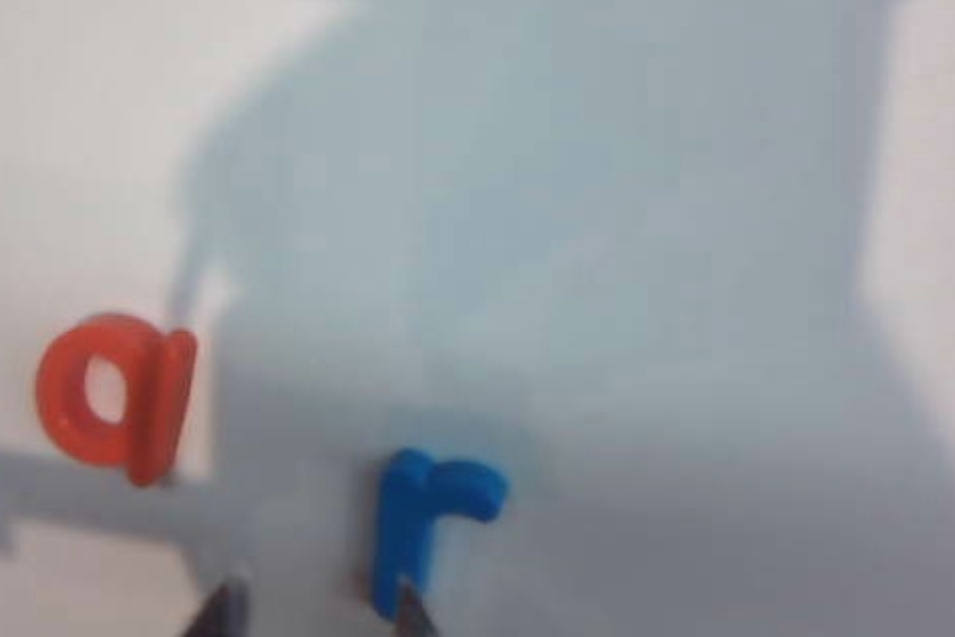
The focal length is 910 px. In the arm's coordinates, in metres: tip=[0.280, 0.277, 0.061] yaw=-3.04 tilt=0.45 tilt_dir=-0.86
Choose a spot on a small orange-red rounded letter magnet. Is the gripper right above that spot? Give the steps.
Small orange-red rounded letter magnet: at (155, 362)
Spot straight below the gripper: (396, 486)
Offset right in the image ≈ -0.036 m
Offset up in the image ≈ 0.014 m
Image right, in the arm's axes = (cos(yaw), sin(yaw)) = (cos(-3.04), sin(-3.04)) = (-0.995, -0.101)
Image up, in the arm's axes = (-sin(yaw), cos(yaw)) = (0.101, -0.995)
Move = offset right · image right + offset up · image up = -0.036 · (-0.995, -0.101) + 0.014 · (0.101, -0.995) = (0.037, -0.010) m
Target = tip + move = (0.280, 0.277) + (0.037, -0.010) = (0.317, 0.267) m
Distance to move = √(0.037² + (-0.010)²) = 0.038 m
Lined up (within 0.02 m)? 0.038 ≥ 0.02, so no
